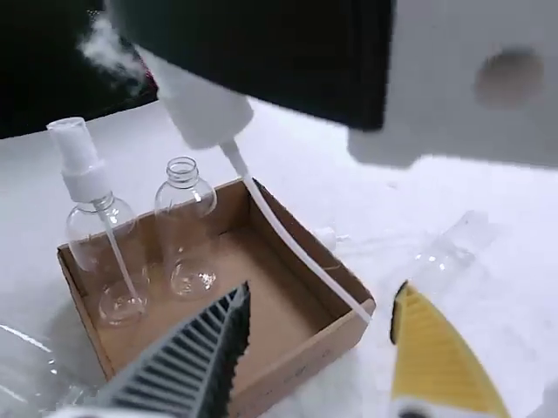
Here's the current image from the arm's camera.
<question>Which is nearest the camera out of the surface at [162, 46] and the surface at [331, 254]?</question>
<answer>I'd say the surface at [162, 46].</answer>
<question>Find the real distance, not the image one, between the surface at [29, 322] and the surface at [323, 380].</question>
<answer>They're about 27 centimetres apart.</answer>
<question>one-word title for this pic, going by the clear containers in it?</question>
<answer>Bottles</answer>
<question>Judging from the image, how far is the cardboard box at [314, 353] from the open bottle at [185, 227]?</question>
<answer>Roughly 14 centimetres.</answer>
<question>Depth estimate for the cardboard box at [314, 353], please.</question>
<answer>Roughly 29 centimetres.</answer>
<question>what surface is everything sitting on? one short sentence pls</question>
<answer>Everything is sitting on a plain white surface.</answer>
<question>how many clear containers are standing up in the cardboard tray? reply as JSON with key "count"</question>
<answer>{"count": 2}</answer>
